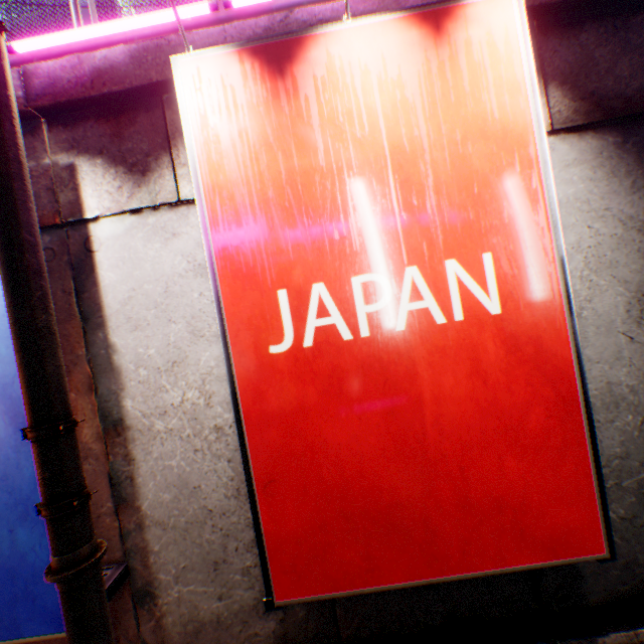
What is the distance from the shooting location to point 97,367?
3248mm

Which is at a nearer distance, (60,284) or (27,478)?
(27,478)

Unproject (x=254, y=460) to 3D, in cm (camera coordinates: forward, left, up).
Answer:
(253, 53, -109)

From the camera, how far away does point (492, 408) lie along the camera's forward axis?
246 cm

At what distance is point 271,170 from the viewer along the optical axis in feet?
8.15

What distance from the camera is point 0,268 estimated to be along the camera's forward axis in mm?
1756

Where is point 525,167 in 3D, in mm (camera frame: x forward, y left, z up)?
(2426, -1535, 1164)

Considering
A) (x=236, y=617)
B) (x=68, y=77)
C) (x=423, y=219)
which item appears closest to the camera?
(x=423, y=219)

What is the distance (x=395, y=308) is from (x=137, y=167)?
9.34ft

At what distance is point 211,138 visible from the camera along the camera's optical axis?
250 cm

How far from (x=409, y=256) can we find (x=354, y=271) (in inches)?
16.9

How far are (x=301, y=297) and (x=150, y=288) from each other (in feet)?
5.63

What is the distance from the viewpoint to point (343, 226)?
2475 mm

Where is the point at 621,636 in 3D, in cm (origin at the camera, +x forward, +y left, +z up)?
(298, -277, -291)

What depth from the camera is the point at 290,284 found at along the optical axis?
2.49m

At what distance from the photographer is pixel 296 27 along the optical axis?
2924 millimetres

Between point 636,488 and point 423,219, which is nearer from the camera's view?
point 423,219

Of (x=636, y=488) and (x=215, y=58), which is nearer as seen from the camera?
(x=215, y=58)

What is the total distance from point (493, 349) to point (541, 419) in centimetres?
64

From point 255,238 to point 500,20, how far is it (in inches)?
97.0

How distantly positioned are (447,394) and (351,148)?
203 centimetres

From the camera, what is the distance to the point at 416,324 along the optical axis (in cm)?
247

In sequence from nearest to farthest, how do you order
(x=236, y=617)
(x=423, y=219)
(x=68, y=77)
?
1. (x=423, y=219)
2. (x=68, y=77)
3. (x=236, y=617)
